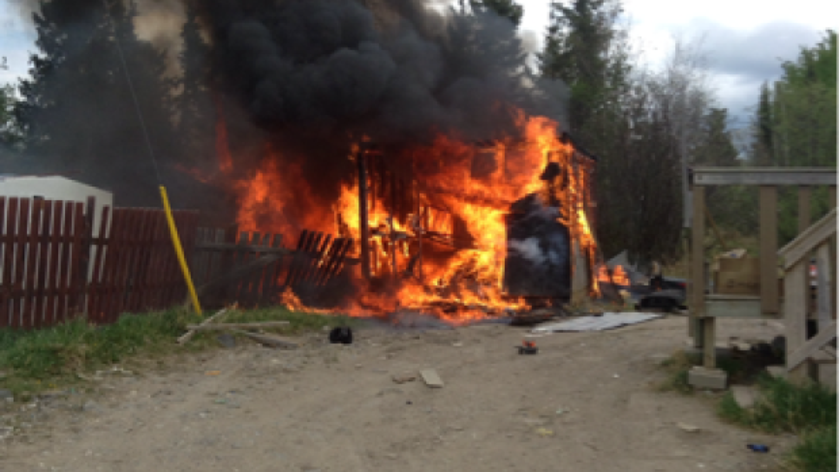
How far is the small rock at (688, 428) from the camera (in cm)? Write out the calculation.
Opposite edges: (676, 425), (700, 431)
Real size ≈ 18.0 cm
Size in the image = √((700 - 676)² + (431 - 425)²) = 25 px
Focal length ≈ 660 px
Depth = focal length × real size / size in the image = 660 × 18.0 / 25 = 475.2 cm
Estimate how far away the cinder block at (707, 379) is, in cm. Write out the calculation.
Opposite edges: (687, 376), (726, 379)
Real size ≈ 34.6 cm
Size in the image = √((726 - 687)² + (379 - 376)²) = 39 px
Depth = focal length × real size / size in the image = 660 × 34.6 / 39 = 585.5 cm
